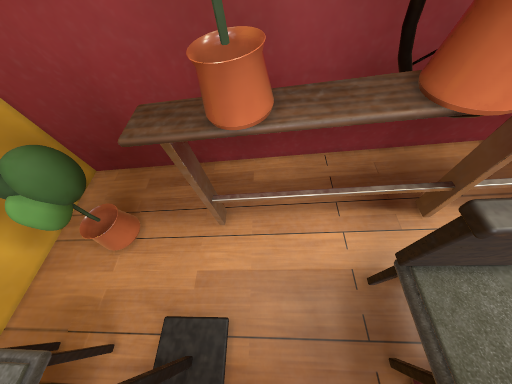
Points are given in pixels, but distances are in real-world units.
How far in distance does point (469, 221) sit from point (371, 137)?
1392 mm

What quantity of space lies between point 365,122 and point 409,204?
1207 mm

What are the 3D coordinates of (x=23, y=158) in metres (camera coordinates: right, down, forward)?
(-1.158, -0.167, 0.959)

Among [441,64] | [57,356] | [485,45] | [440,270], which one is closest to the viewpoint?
[485,45]

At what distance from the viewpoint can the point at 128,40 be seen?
3.703 ft

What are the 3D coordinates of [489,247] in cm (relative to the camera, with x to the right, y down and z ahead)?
(75.0, 17.8, 61.8)

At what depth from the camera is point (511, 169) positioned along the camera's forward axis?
5.031 ft

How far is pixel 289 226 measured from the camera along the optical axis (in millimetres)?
1525

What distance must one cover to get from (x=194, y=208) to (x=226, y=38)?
1395 mm

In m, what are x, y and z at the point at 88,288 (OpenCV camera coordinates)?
(-1.281, 0.738, 1.473)

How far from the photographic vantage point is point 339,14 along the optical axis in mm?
1017

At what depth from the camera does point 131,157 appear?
6.495 feet

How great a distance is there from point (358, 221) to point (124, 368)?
1.83 meters

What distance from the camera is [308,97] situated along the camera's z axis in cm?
74.7

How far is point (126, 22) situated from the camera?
105.9 cm

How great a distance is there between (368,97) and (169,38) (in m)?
1.14

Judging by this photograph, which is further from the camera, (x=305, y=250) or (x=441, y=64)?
(x=305, y=250)

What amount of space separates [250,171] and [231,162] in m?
0.24

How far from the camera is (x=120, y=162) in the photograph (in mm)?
2048

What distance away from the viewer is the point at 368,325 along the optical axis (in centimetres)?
113.3

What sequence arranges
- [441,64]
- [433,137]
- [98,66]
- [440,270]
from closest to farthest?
1. [441,64]
2. [440,270]
3. [98,66]
4. [433,137]

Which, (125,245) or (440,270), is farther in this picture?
(125,245)

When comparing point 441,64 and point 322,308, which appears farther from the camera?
point 322,308
